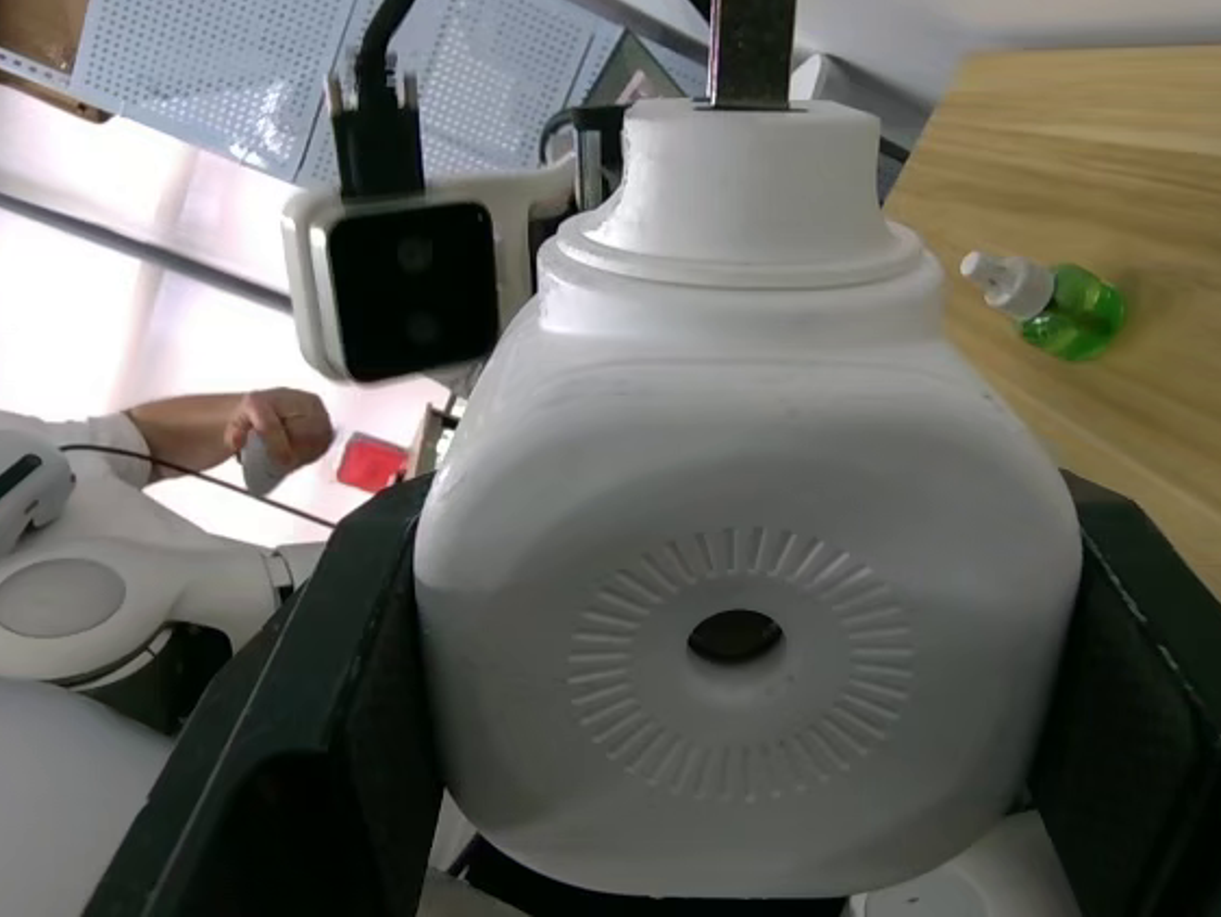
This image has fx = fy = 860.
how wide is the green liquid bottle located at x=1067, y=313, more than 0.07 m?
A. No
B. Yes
A. No

